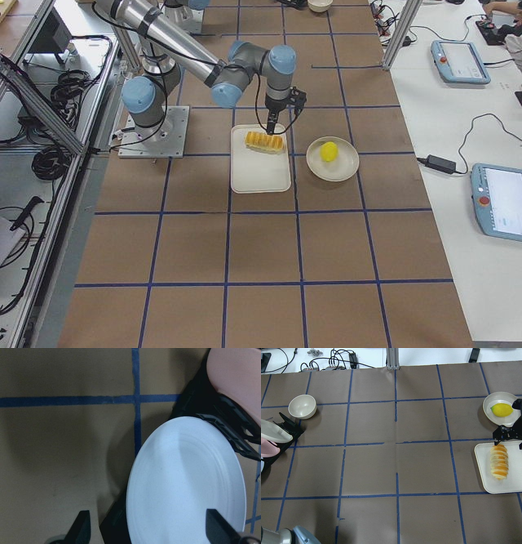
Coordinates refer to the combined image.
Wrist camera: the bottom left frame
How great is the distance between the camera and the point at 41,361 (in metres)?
0.19

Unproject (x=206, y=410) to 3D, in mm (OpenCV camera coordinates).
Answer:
(98, -48, 258)

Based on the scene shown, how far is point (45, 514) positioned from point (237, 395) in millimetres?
253

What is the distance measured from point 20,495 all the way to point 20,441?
0.06 meters

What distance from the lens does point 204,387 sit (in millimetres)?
257

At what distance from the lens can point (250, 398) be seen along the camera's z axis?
7.42 inches

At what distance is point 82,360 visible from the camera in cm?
20.8

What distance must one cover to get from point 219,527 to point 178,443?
0.466ft

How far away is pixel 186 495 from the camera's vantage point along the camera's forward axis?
0.27 m

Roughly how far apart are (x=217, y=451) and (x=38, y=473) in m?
0.23

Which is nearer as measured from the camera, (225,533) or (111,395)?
(225,533)

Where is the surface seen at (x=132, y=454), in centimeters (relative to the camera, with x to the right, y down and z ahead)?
(-0.1, 1.2, 25.2)

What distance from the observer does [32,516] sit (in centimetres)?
22.0

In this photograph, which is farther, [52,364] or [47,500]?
[47,500]

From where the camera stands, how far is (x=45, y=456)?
213 millimetres

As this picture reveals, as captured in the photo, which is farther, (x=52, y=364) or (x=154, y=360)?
(x=154, y=360)

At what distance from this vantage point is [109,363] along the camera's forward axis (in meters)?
0.22
